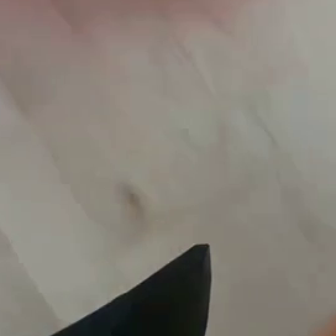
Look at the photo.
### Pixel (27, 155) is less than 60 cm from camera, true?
Yes.

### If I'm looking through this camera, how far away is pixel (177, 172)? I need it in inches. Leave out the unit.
9

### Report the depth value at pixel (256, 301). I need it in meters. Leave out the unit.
0.21

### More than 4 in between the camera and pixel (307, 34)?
Yes.

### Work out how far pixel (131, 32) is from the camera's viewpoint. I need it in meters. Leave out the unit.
0.23

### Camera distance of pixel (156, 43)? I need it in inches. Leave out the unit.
9

